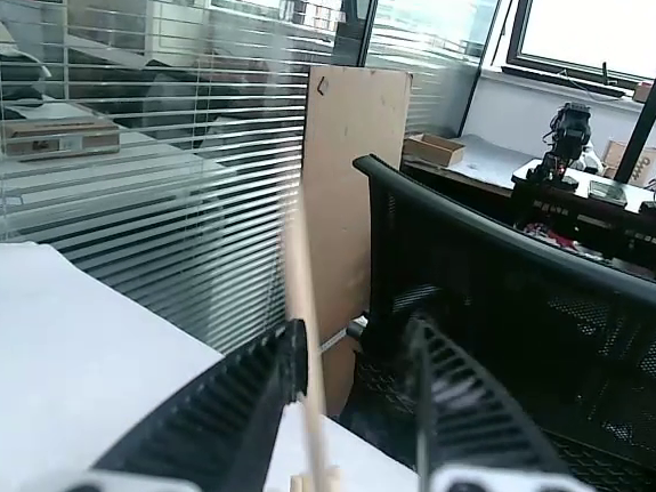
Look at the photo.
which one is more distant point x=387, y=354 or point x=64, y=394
point x=387, y=354
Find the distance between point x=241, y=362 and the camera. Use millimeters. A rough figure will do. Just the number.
110
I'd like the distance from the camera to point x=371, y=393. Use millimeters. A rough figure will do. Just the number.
748
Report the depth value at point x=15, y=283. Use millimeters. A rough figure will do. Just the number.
561
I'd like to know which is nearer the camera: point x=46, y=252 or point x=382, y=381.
point x=46, y=252
